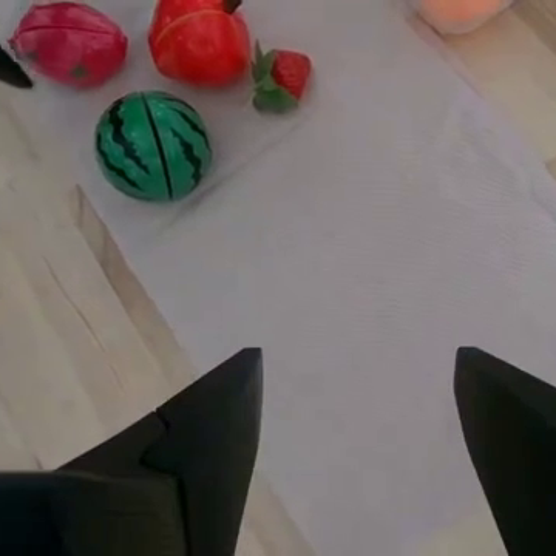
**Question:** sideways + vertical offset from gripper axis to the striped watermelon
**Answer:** Left: 9.7 centimetres, then up: 3.3 centimetres

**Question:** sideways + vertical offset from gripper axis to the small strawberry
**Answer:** Left: 3.2 centimetres, then up: 7.0 centimetres

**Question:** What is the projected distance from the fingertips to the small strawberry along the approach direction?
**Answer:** 21.8 centimetres

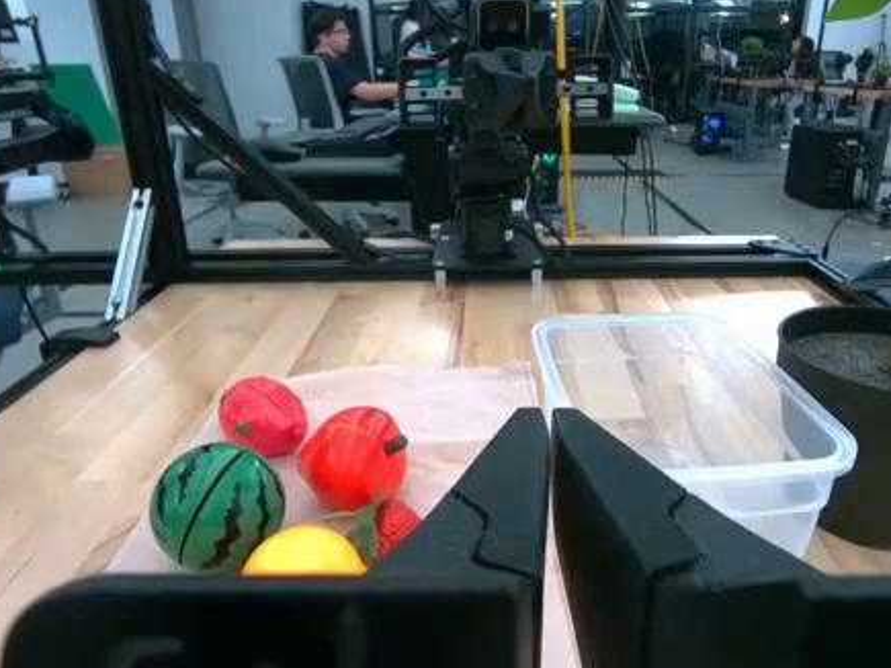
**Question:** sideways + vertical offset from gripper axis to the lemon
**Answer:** Left: 9.0 centimetres, then down: 13.6 centimetres

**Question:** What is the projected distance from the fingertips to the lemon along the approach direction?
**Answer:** 13.6 centimetres

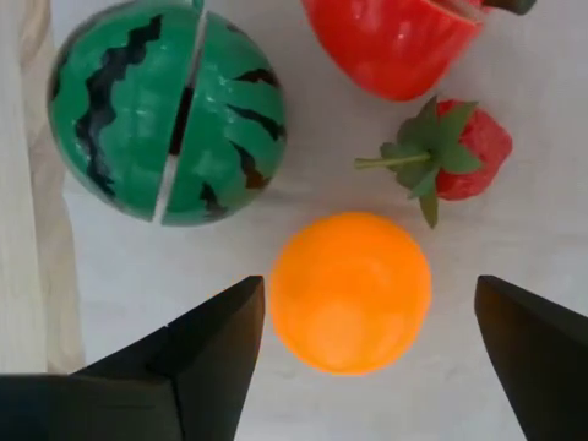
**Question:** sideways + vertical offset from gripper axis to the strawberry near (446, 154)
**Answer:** Right: 2.1 centimetres, then up: 3.4 centimetres

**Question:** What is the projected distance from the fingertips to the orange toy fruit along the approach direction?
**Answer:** 0.9 centimetres

